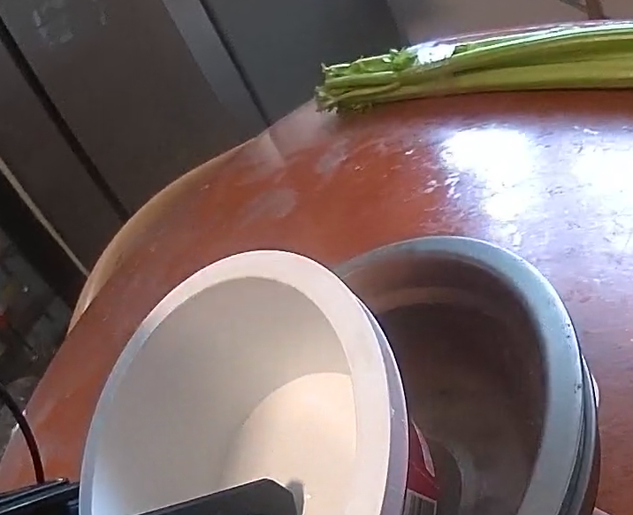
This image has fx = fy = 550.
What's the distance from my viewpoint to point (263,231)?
41.7 centimetres
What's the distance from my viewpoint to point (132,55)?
87.8 centimetres
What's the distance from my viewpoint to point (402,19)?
130.2 centimetres
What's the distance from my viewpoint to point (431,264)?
16.3 centimetres
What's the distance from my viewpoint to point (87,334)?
43.9 centimetres
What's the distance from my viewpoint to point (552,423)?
10.0 centimetres
